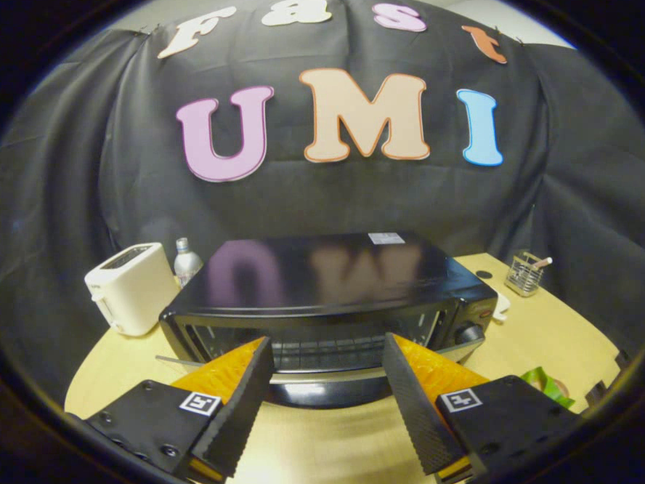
(1) How long would a straight line from the round knob located at x=468, y=333 to the spot at x=334, y=291 be?
Options: 14.8 cm | 21.3 cm
Solution: 14.8 cm
(2) Along the viewing direction, how far away is the toaster oven located at x=327, y=290?
Options: 21.2 cm | 10.7 cm
Solution: 21.2 cm
(3) Does the white toaster located at x=129, y=285 appear deeper in the image than the round knob located at x=468, y=333?
Options: No | Yes
Solution: Yes
(4) What's the distance from my viewpoint to the spot at x=252, y=99?
Options: 491.7 cm | 106.9 cm | 49.9 cm | 229.3 cm
Solution: 49.9 cm
